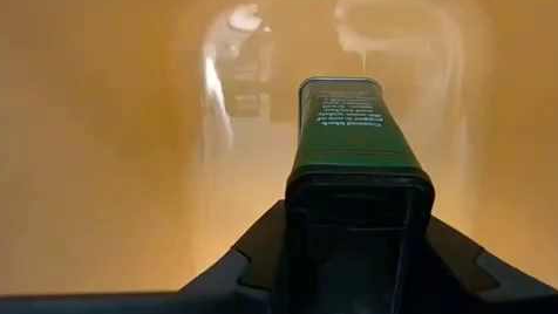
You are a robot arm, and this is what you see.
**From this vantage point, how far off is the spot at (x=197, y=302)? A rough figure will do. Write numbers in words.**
Thirty-seven millimetres

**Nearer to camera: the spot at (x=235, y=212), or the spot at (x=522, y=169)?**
The spot at (x=522, y=169)

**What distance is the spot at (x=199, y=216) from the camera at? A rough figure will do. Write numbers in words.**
Two hundred twelve millimetres

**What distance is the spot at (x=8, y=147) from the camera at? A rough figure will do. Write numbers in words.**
Ninety-six millimetres

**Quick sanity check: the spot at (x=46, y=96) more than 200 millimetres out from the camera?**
No

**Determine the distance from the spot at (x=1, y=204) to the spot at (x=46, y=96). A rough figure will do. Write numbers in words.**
Twenty-nine millimetres

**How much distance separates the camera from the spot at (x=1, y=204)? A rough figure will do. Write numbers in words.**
Ninety-six millimetres

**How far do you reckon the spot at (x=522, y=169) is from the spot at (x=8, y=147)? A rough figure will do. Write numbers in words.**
One hundred eighty-four millimetres

